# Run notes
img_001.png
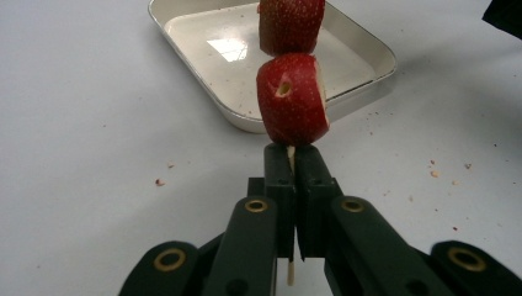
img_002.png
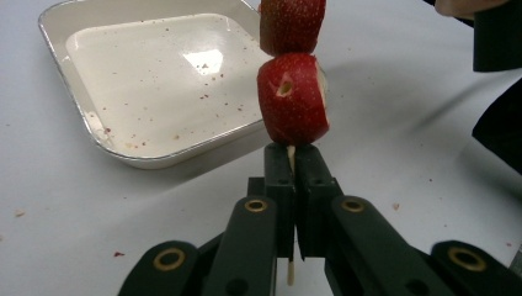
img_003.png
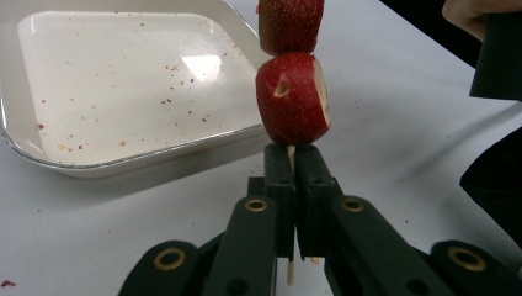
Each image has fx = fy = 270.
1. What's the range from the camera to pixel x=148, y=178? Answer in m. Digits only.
0.125
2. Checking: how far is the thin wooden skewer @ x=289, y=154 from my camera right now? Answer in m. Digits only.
0.095
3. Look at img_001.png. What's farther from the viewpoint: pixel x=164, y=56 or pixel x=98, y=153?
pixel x=164, y=56
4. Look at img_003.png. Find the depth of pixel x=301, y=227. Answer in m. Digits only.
0.079
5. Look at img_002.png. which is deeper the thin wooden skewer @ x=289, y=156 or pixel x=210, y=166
pixel x=210, y=166
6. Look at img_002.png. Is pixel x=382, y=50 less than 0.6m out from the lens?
yes
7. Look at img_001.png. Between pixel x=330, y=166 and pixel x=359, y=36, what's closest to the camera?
pixel x=330, y=166
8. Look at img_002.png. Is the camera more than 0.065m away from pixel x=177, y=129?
yes
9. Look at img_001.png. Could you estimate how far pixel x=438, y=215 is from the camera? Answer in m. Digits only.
0.146
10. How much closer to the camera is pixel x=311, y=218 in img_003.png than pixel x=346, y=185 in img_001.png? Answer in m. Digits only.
0.075
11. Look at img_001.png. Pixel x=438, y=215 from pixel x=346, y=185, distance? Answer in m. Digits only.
0.053
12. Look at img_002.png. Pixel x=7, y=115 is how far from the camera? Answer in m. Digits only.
0.139
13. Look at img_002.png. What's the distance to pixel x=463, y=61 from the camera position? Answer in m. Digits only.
0.295
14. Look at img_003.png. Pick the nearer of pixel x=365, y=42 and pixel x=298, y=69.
pixel x=298, y=69
